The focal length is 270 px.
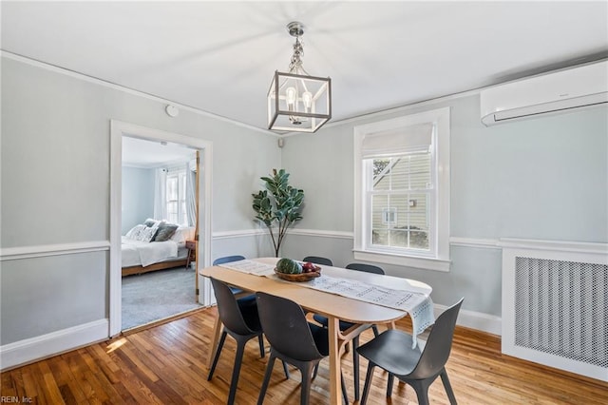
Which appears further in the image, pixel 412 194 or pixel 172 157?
pixel 172 157

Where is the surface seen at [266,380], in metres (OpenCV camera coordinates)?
(-0.22, 1.07, 1.61)

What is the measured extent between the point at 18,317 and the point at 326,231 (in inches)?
128

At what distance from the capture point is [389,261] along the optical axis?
3365mm

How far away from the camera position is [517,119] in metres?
2.46

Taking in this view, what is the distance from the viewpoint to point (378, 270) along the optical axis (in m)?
2.36

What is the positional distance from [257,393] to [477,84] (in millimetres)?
3372

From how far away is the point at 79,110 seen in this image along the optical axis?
100 inches

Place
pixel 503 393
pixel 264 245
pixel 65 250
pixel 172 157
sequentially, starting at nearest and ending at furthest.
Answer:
pixel 503 393 < pixel 65 250 < pixel 264 245 < pixel 172 157

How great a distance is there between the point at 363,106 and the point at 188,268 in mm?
4737

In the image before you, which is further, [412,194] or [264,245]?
[264,245]

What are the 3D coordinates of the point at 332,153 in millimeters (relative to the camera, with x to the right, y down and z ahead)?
(411, -718, 3955)

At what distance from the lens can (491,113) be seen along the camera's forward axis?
8.10 ft

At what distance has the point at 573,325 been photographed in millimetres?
2158

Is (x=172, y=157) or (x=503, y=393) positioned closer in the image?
(x=503, y=393)

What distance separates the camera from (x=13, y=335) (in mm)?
2199

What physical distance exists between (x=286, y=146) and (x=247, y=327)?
327 centimetres

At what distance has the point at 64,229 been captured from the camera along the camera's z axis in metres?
2.46

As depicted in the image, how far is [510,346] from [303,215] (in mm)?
2853

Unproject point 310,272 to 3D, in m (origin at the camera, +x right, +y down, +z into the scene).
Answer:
(0.05, 0.53, 2.04)

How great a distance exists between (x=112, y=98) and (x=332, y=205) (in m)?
2.88

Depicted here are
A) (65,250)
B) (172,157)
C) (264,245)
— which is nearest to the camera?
(65,250)

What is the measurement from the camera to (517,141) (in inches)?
102
